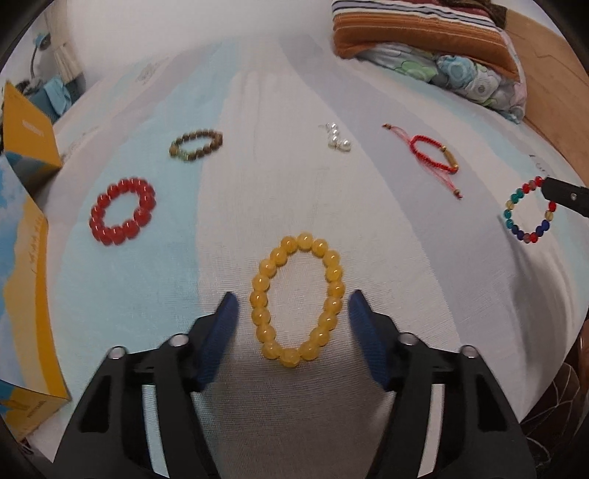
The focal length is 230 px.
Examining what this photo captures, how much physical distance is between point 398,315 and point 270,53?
80.7cm

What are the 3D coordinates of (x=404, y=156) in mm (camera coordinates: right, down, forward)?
(113, -87, 199)

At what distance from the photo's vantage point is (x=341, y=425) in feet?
0.274

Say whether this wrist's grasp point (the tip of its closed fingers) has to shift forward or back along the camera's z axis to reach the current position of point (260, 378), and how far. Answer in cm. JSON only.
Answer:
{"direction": "back", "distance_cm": 3.3}

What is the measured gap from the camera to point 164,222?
15.0 centimetres

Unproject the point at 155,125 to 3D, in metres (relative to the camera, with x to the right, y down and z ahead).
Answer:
(-0.206, -0.177, 0.263)

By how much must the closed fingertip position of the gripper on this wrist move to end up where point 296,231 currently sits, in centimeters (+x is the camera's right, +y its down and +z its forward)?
(0.3, -4.2, 1.5)

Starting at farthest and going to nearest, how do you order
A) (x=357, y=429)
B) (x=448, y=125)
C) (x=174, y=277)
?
(x=448, y=125) → (x=174, y=277) → (x=357, y=429)

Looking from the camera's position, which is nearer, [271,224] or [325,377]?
[325,377]

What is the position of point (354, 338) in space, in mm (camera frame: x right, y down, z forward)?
(33, 51, 110)

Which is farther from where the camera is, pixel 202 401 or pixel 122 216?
pixel 122 216

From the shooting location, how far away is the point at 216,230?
14.6 cm

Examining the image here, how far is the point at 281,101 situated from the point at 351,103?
10.3 centimetres

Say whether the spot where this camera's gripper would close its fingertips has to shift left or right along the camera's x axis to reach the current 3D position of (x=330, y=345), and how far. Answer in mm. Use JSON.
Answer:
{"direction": "right", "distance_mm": 20}

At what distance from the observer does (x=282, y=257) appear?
13.2 cm

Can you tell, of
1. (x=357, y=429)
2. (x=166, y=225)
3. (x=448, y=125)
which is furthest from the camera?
(x=448, y=125)

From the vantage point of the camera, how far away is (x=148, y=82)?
19.32 inches

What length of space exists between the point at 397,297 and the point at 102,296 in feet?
0.652

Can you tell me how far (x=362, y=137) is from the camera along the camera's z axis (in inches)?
8.44

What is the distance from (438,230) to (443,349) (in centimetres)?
8.9

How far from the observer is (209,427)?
0.080 meters

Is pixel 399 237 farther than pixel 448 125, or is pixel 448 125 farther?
pixel 448 125

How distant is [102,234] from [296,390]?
180mm

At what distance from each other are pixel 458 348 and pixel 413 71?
81.0cm

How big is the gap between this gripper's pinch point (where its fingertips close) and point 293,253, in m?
0.029

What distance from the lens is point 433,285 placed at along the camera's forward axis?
125 millimetres

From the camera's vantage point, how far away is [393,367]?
6.6 centimetres
